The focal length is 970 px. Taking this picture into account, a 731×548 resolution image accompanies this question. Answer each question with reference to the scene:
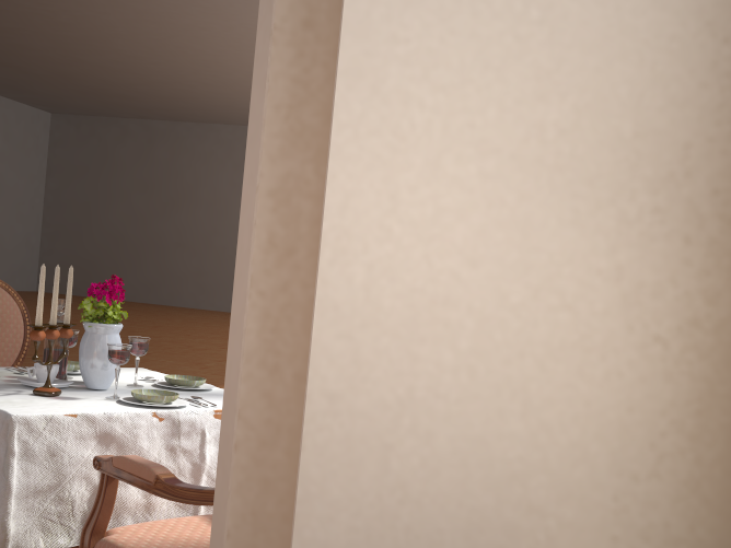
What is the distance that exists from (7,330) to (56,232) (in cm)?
1937

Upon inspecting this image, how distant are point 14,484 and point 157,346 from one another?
371 inches

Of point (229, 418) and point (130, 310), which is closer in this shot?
point (229, 418)

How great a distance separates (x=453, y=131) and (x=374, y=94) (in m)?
0.07

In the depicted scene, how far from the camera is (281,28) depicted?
979 millimetres

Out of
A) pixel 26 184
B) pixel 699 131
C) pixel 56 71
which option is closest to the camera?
pixel 699 131

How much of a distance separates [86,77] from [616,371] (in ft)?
56.6

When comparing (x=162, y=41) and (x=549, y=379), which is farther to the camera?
(x=162, y=41)

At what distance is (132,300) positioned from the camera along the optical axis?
840 inches

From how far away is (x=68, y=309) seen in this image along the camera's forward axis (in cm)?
242

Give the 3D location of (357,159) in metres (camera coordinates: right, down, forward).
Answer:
(-0.01, -0.09, 0.77)

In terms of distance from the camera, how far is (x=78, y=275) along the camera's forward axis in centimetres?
2163

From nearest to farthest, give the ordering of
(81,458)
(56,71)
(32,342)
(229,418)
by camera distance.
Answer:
(229,418) < (81,458) < (32,342) < (56,71)

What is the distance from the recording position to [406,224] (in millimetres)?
761

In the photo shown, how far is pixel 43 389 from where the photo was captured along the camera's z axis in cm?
234

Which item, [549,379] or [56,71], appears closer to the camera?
[549,379]

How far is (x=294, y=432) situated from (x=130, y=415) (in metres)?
1.37

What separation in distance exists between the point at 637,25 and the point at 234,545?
0.62 m

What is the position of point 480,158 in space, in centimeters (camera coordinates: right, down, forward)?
(9, -9, 75)

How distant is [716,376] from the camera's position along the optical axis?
0.71 metres

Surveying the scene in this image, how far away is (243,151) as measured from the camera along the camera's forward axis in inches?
821

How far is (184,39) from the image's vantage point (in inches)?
524

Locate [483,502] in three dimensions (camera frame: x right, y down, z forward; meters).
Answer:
(0.09, 0.18, 0.74)
